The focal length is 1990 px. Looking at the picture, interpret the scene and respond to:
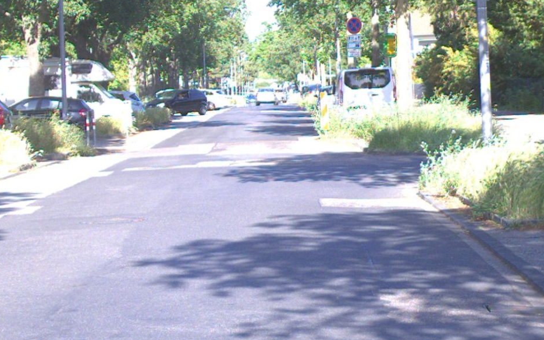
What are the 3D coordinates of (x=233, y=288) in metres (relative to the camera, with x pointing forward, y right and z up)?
(14.90, -0.29, -0.88)

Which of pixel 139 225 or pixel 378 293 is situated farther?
pixel 139 225

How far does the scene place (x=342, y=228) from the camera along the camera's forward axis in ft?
67.9

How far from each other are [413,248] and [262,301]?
4.63m

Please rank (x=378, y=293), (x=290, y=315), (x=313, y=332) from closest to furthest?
(x=313, y=332), (x=290, y=315), (x=378, y=293)

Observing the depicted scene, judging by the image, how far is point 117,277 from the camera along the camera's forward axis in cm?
1574

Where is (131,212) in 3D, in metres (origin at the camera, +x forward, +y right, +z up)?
(24.36, -1.71, -0.51)

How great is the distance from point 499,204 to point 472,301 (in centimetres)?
720

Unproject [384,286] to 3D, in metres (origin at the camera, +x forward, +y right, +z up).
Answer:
(15.17, 0.85, -0.88)

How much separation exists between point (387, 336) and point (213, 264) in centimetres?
470

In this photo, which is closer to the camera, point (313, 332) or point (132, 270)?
point (313, 332)

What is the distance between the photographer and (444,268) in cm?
1658

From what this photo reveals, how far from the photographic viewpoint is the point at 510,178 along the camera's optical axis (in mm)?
22698

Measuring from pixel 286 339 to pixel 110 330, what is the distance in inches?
48.6

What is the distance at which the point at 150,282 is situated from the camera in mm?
15346

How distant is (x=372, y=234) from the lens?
2020cm

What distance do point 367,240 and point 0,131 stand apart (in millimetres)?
22396

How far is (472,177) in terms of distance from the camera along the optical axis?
2551cm

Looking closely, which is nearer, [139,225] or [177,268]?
[177,268]

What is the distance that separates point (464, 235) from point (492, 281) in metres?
4.29

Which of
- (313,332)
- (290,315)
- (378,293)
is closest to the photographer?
(313,332)

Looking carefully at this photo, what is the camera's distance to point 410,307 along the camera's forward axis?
13.7 m

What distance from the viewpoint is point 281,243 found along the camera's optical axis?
62.0ft
